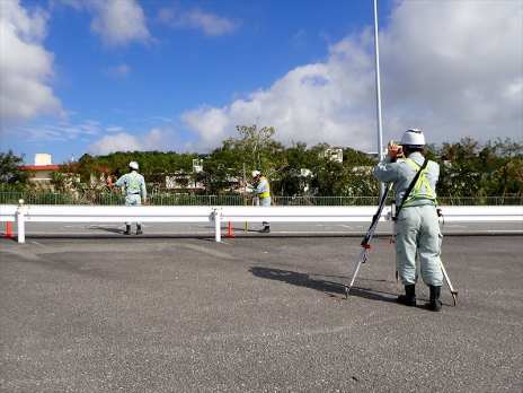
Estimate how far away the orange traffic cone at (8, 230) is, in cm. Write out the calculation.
Opposite edges: (10, 221), (7, 237)
Actual size ≈ 40.7 cm
Size in pixels = sqrt((10 - 7)^2 + (237 - 221)^2) = 16 px
Focal length ≈ 430 px
Distance from the camera = focal length * actual size / size in pixels = 430 * 40.7 / 16 = 1093.8 cm
